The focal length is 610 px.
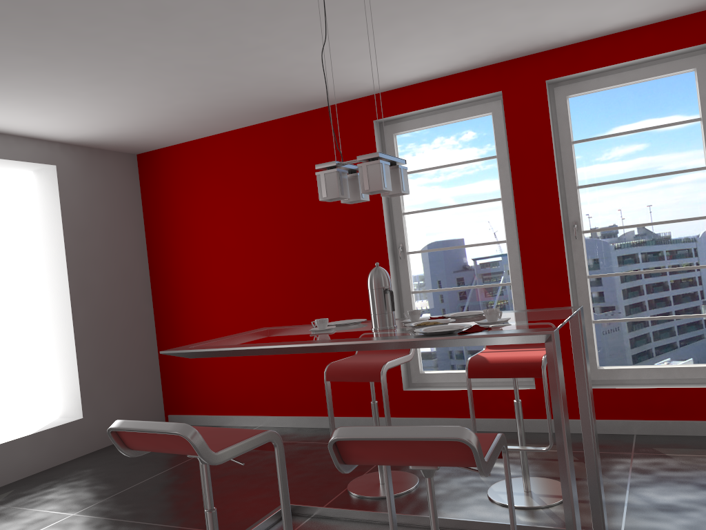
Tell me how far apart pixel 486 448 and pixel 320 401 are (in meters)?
3.50

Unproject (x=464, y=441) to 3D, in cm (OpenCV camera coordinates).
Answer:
(27, 42, 147)

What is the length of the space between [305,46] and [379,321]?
1.86m

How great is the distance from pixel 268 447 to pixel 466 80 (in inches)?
124

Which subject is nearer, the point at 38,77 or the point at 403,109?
the point at 38,77

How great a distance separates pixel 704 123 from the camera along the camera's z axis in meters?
3.84

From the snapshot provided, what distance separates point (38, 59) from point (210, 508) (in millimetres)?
2623

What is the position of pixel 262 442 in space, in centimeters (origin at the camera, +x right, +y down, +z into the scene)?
(-31, 61, 211)

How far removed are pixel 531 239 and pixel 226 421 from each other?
123 inches

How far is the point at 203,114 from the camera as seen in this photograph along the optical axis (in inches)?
187

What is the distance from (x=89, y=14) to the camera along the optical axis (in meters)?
2.88

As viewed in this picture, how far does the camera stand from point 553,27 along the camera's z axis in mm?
3723

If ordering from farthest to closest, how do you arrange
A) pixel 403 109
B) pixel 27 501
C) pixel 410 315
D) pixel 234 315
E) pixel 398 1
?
pixel 234 315, pixel 403 109, pixel 27 501, pixel 398 1, pixel 410 315

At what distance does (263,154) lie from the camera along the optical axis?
205 inches

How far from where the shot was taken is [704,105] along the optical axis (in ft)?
12.6

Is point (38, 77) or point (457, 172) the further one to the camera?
point (457, 172)

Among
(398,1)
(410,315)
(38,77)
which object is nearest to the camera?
(410,315)

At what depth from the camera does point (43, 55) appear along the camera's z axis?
3.30 metres

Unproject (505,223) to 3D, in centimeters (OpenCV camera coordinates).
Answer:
(111, -30, 442)

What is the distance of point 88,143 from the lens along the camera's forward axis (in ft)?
17.3

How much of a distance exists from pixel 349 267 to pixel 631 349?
212 cm

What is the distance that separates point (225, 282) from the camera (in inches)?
215
